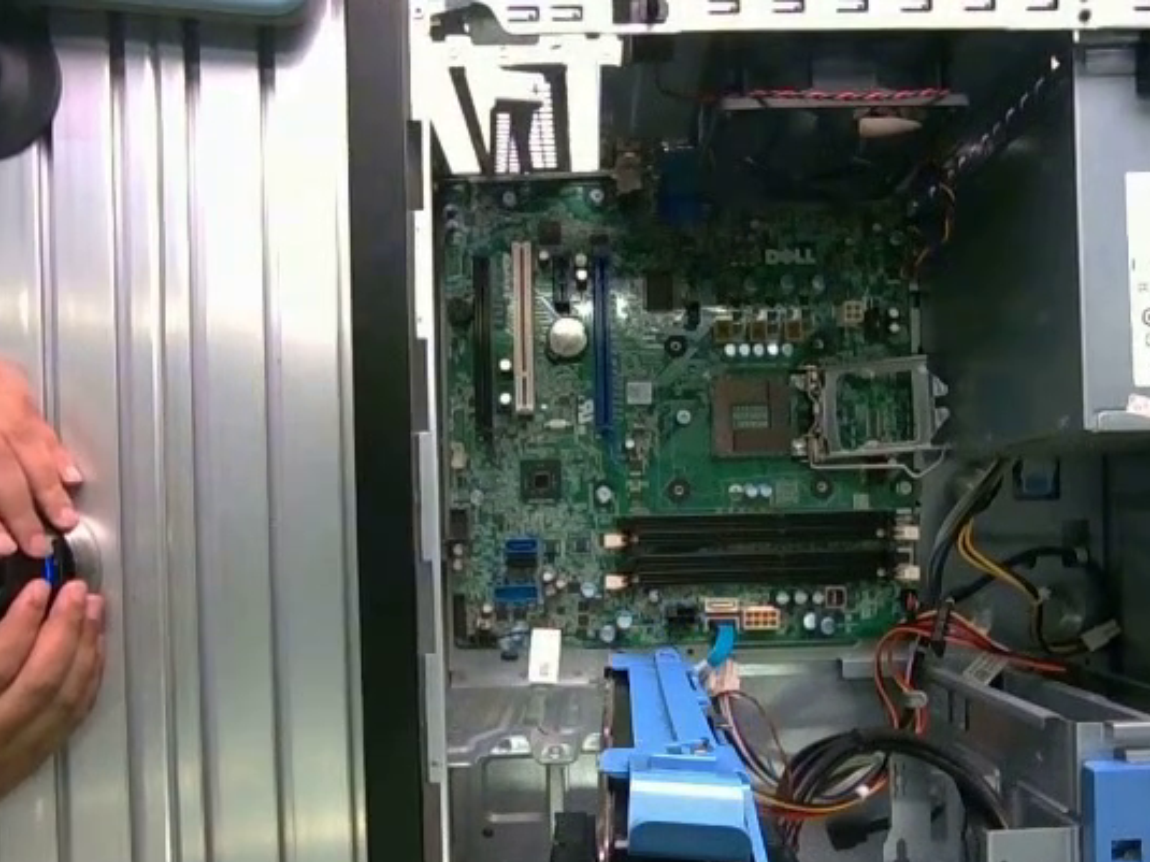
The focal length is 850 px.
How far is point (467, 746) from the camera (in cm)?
31.8
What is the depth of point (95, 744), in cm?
45.6
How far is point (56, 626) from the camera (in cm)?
42.2
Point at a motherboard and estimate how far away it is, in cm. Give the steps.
Pixel: (686, 407)
Opposite edges: (685, 211), (685, 641)
Size in the image = 641 - 211 = 430 px
True size: about 22.3 cm
Distance = focal length * true size / size in the image = 850 * 22.3 / 430 = 44.1 cm
